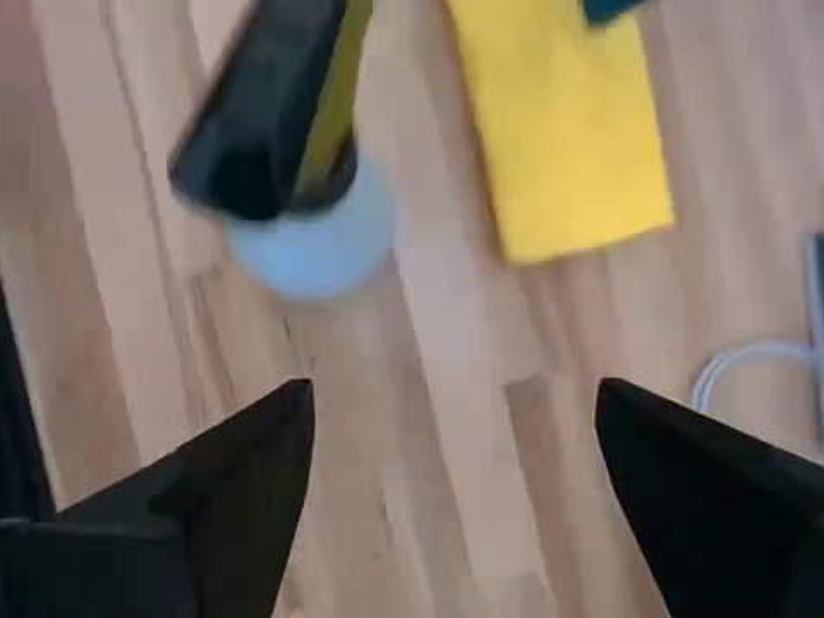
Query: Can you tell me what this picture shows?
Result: A blurry view past two dark gripper fingers of a wooden surface with a flat yellow item, a black and yellow object over a pale round thing, and a thin light-coloured cable at the right.
Query: What is the remaining forward travel for the fingers to reach the spot at (562, 119)? Reply in plain English.
Result: I'd say 10.4 inches.
Query: By how much, and which way, is the spot at (562, 119) off to the side of the gripper? Reply in plain English.
Result: I'd say 3.1 inches to the right.
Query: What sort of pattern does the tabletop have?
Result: Wood grain in plank-like strips
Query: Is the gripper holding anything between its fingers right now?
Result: No, nothing
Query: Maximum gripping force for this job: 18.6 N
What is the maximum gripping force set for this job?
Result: 18.6 N
